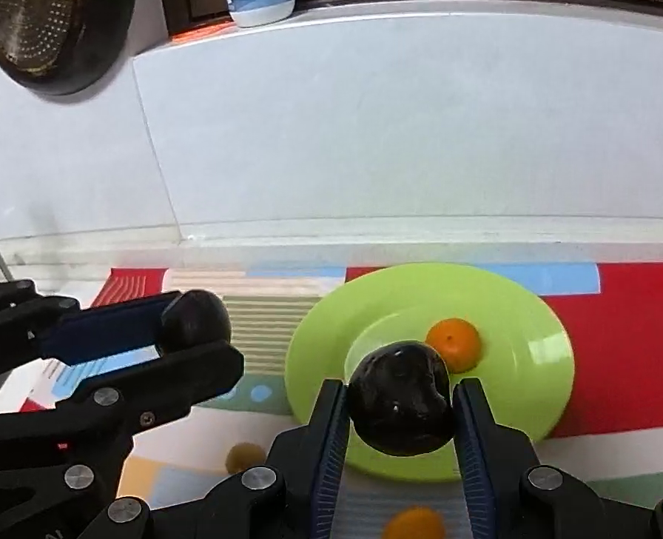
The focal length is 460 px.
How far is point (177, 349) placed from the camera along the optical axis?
0.14 metres

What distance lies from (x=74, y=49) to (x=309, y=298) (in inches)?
12.93

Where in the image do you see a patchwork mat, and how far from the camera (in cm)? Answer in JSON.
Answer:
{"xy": [653, 353], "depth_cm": 30.4}

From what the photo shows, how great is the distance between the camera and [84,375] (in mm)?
393

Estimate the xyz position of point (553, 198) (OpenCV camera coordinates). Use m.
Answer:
(0.199, -0.065, 0.375)

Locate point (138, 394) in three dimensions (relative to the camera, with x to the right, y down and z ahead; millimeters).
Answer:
(-52, 32, 110)

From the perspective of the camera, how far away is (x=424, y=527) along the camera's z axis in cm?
21.7

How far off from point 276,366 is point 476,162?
243mm

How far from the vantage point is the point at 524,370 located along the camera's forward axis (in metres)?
0.31

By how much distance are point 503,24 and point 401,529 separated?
0.35 meters

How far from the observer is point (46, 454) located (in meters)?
0.08

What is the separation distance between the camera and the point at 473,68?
323 millimetres

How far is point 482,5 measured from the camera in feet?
1.04

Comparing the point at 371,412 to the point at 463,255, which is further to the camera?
the point at 463,255

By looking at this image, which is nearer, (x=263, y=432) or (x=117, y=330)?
(x=117, y=330)

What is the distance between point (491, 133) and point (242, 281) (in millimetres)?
276

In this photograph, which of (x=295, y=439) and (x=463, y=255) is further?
(x=463, y=255)

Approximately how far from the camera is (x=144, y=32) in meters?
0.38
